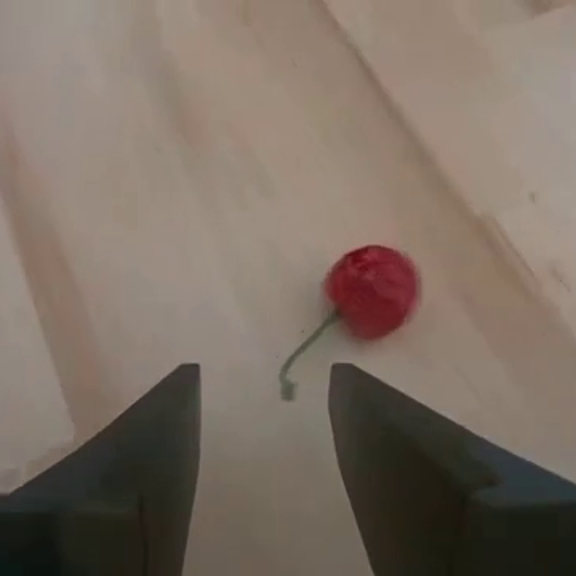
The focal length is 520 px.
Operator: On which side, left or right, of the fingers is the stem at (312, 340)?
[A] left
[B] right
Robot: B
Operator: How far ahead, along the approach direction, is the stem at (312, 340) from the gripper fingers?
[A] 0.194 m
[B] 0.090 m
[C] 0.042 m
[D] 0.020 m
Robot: C
